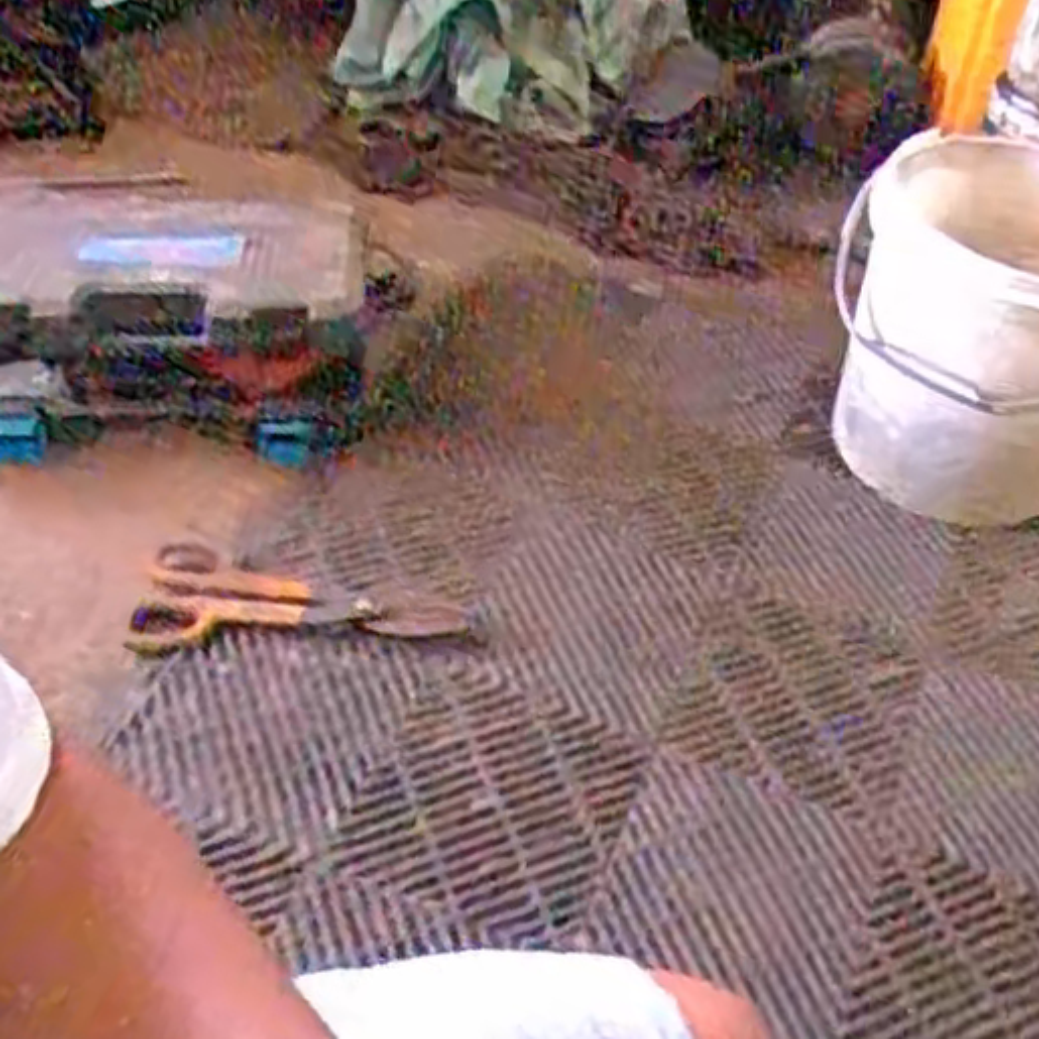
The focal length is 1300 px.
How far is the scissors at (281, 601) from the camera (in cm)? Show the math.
Edge pixels: (127, 637), (476, 620)
Actual span across the line of sight ≈ 31.3 cm
Span in pixels = √((476 − 127)² + (637 − 620)²) = 349 px
Depth = focal length × actual span ÷ span in pixels = 1300 × 31.3 ÷ 349 = 116.6 cm
